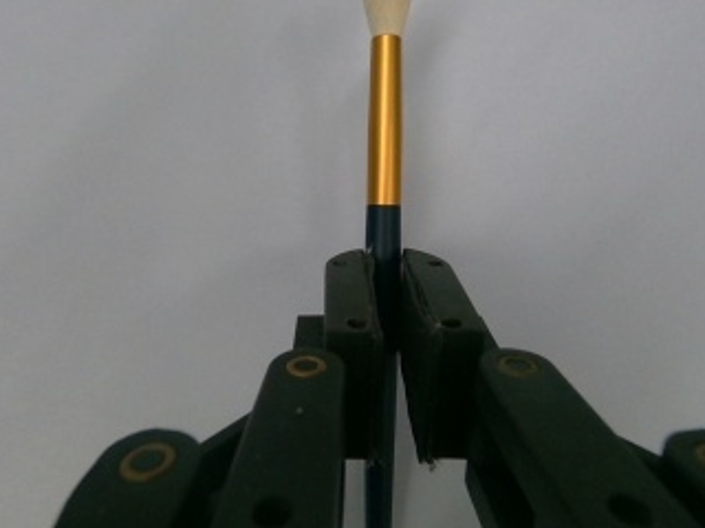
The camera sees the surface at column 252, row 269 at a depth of thirteen centimetres.
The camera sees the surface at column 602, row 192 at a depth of twelve centimetres.
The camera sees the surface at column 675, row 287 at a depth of twelve centimetres.
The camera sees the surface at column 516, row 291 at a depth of twelve centimetres.
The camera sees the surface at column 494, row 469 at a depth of six centimetres.
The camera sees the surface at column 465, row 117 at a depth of twelve centimetres.
